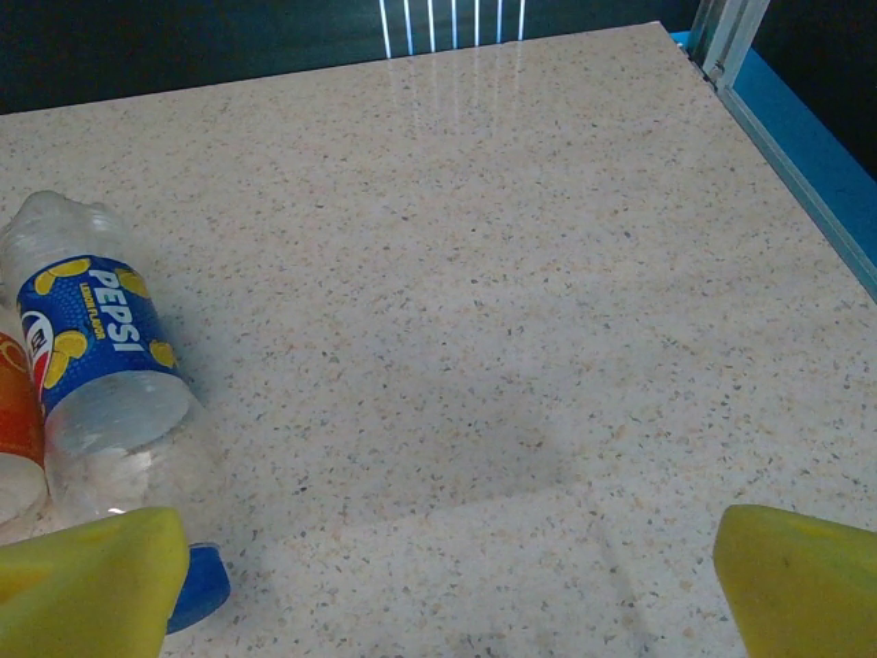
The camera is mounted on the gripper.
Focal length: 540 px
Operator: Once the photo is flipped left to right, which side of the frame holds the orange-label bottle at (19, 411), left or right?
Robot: Right.
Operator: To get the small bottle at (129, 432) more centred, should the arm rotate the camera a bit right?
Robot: No.
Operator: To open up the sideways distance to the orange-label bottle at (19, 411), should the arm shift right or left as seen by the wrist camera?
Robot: Right.
